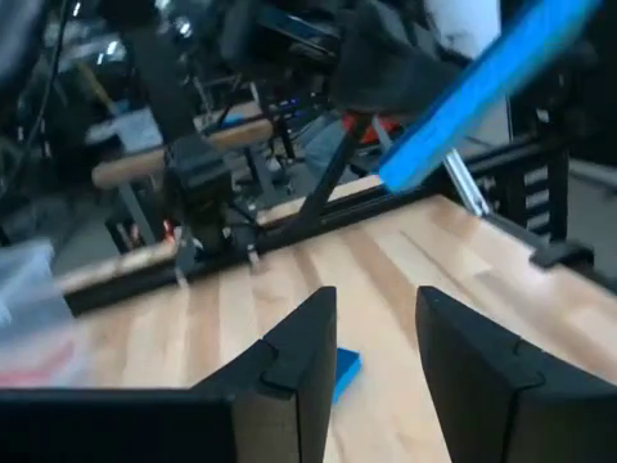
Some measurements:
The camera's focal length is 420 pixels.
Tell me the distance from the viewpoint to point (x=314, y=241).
about 25.1 inches
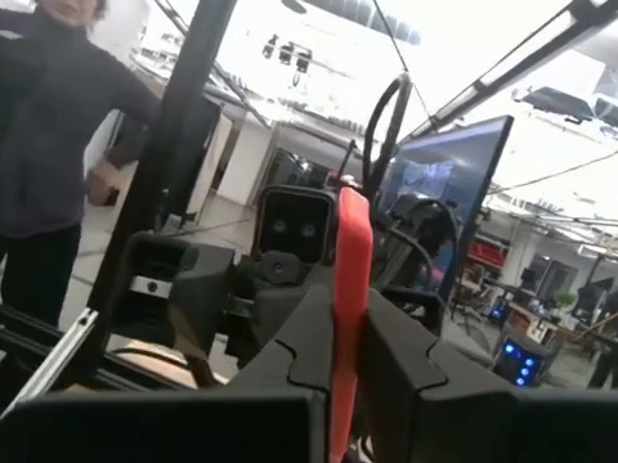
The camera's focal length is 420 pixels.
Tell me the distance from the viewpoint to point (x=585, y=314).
about 167.6 inches
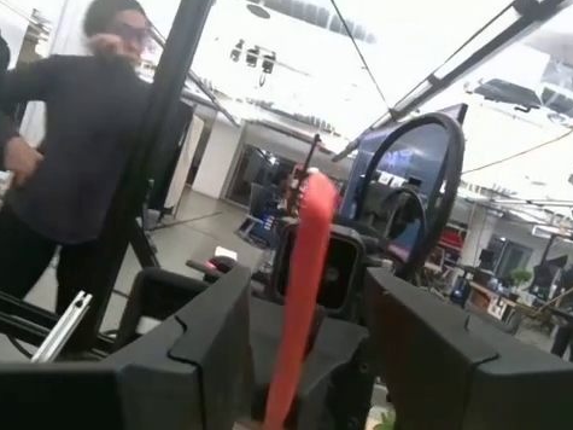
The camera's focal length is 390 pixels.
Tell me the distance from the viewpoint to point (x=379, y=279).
about 3.9 inches
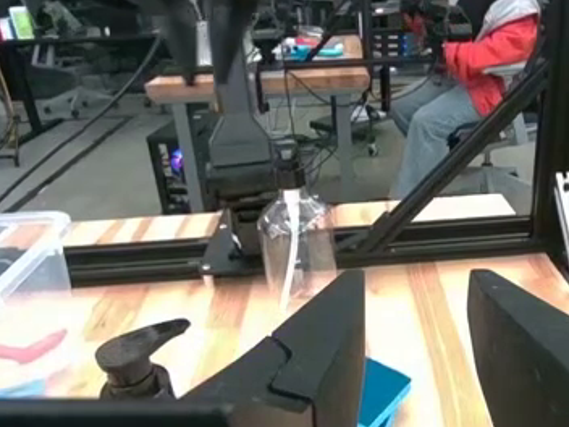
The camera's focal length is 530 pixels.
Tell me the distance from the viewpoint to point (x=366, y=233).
about 25.7 inches
